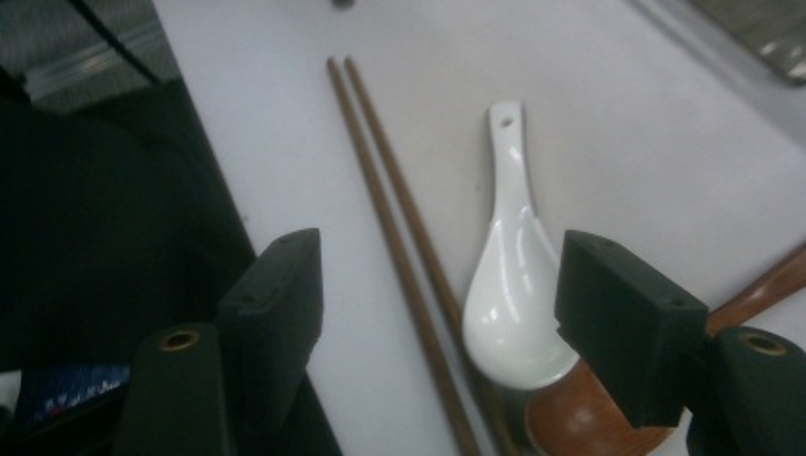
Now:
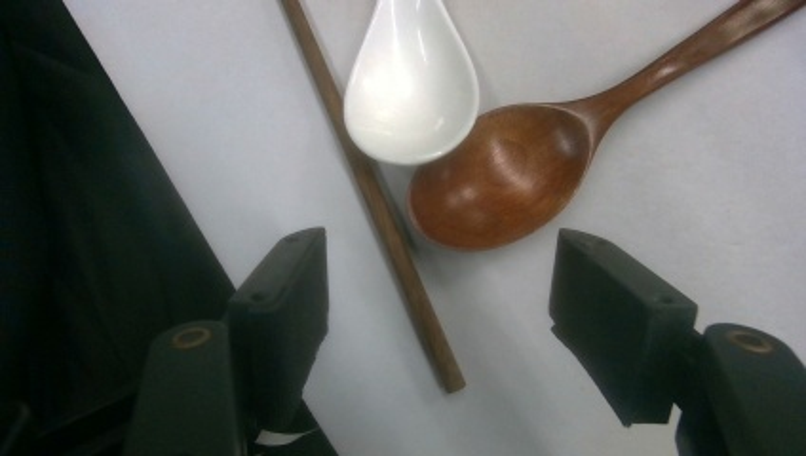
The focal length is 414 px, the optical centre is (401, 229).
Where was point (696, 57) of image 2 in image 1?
[782, 286]
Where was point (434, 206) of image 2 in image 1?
[551, 427]
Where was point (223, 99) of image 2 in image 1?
[356, 304]
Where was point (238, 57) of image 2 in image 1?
[370, 269]
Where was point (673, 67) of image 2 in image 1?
[761, 291]
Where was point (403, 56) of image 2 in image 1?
[513, 279]
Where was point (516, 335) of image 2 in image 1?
out of view
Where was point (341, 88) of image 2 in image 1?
[455, 299]
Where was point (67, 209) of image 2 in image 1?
hidden
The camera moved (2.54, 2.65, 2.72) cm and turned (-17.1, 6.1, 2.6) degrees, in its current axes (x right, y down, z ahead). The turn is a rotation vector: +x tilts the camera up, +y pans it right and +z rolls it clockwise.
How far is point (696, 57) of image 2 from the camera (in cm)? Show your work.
Match in image 1: (782, 286)
Lens distortion: small
Without the rotation = (782, 286) rotated by (17.1, -6.1, -2.6) degrees = (710, 147)
Parallax in y = 147 - 57 = 90 px
Pixels from centre = 147 - 229 = -82 px
Depth = (focal length * move down - pixels from centre * move ahead) / parallax = (414 * 2.65 - (-82) * 2.72) / 90 = (1097.1 - (-223.04)) / 90 = 1320.14 / 90 = 14.7 cm
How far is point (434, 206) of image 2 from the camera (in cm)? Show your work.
Match in image 1: (551, 427)
Lens distortion: small
Without the rotation = (551, 427) rotated by (17.1, -6.1, -2.6) degrees = (497, 282)
Parallax in y = 282 - 206 = 76 px
Pixels from centre = 282 - 229 = 53 px
Depth = (focal length * move down - pixels from centre * move ahead) / parallax = (414 * 2.65 - 53 * 2.72) / 76 = (1097.1 - 144.16) / 76 = 952.94 / 76 = 12.5 cm
